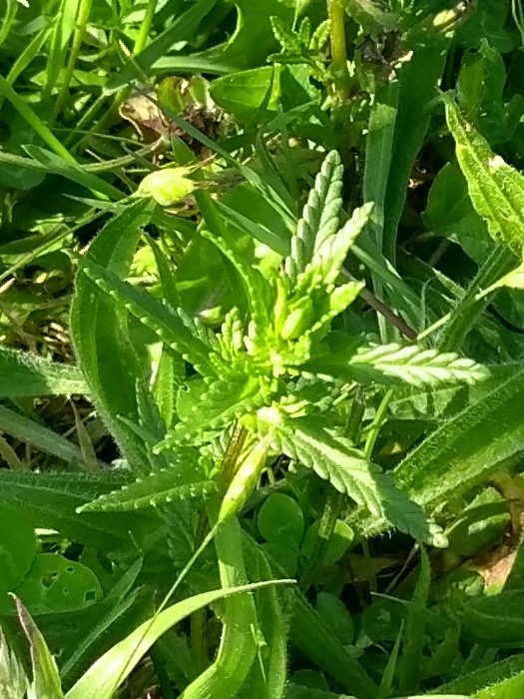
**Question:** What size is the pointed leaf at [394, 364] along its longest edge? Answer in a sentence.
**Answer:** I make the pointed leaf at [394, 364] about 0.034 m.

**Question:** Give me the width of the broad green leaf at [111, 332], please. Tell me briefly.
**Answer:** About 0.013 m, judging by the image.

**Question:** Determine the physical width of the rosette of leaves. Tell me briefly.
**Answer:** 0.064 m

